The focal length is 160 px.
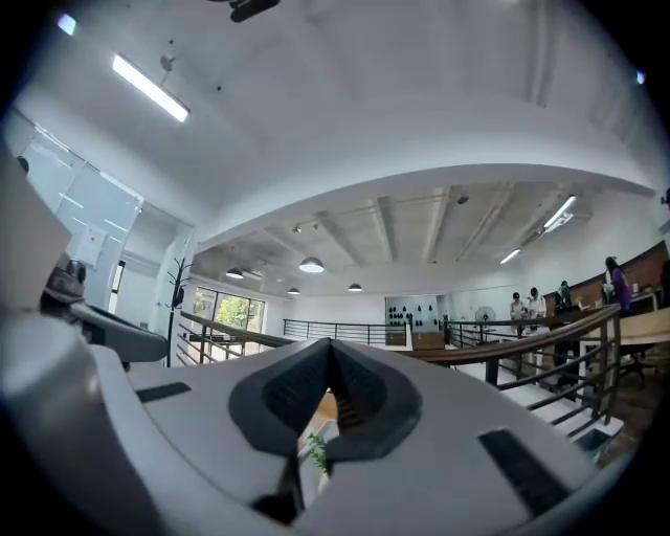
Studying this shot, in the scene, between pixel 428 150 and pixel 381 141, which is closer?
pixel 428 150

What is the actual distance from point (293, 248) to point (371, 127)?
15.990 ft

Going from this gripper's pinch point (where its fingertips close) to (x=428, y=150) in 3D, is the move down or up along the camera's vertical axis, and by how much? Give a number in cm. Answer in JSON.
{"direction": "up", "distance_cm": 104.0}

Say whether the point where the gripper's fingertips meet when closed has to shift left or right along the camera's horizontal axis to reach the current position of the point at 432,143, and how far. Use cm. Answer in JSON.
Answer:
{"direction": "right", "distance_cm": 90.1}

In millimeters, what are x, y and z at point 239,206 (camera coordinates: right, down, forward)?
(-1405, -863, 2110)

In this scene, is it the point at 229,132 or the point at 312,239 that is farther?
the point at 312,239

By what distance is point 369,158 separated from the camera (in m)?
1.313

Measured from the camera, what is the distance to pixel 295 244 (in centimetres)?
580.7

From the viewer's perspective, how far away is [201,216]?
2.422 m

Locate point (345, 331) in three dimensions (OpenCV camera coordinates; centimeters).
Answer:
(65.1, 332.8, 747.7)

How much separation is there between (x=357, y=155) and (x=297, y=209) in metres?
0.834

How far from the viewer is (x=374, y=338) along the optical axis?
704.4cm

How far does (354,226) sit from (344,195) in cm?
354.8

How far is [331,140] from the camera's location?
168.5 cm

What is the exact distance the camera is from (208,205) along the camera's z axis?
101.13 inches

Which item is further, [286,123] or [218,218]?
[218,218]

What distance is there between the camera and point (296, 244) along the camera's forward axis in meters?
5.812

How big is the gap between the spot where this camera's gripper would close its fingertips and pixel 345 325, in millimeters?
8003

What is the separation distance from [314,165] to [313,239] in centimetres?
388.4

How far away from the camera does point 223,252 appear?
18.906 ft

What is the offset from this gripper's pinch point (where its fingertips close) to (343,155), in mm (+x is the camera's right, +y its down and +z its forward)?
(124, -1195, 1368)

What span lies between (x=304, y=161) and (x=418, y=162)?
1323 mm

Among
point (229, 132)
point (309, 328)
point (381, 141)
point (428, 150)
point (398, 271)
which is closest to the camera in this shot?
point (428, 150)

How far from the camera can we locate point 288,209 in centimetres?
163.3

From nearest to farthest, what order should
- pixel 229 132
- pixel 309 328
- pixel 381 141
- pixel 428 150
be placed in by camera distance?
pixel 428 150 → pixel 381 141 → pixel 229 132 → pixel 309 328

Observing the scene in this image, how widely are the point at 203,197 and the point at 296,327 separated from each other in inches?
301.38

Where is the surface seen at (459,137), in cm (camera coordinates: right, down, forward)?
(115.2, -115.6, 98.1)
